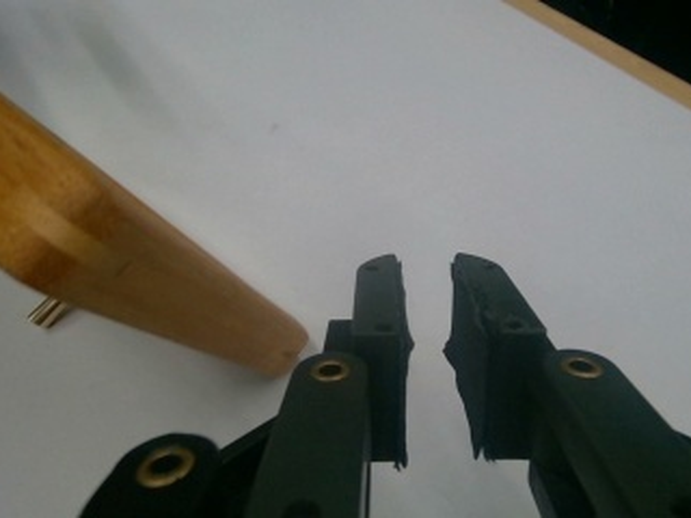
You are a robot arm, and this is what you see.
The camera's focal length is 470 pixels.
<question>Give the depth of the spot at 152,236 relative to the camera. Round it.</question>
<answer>approx. 10 centimetres</answer>
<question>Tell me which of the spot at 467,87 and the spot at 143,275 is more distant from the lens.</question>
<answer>the spot at 467,87</answer>
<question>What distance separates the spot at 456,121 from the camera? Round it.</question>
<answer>approx. 31 centimetres</answer>
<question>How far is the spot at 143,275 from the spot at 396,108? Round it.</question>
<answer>approx. 25 centimetres</answer>
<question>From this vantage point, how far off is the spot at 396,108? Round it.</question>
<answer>approx. 31 centimetres</answer>
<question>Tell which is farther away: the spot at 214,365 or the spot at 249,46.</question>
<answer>the spot at 249,46</answer>
